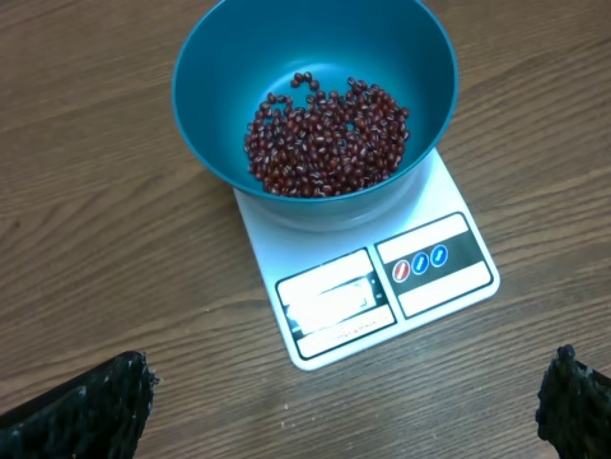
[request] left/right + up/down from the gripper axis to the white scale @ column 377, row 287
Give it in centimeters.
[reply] Go 1.7 cm to the right and 8.6 cm down.
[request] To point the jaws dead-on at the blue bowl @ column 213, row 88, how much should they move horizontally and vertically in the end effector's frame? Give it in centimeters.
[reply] To line the gripper up with the blue bowl @ column 213, row 88 in its own frame, it should move 9.2 cm to the left and 3.6 cm up.
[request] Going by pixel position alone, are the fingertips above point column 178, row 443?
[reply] Yes.
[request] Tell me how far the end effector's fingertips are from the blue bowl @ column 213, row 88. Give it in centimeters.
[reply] The gap is 23.7 cm.
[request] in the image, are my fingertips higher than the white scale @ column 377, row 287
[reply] No.
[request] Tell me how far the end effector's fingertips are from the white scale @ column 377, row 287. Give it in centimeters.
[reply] The gap is 18.7 cm.
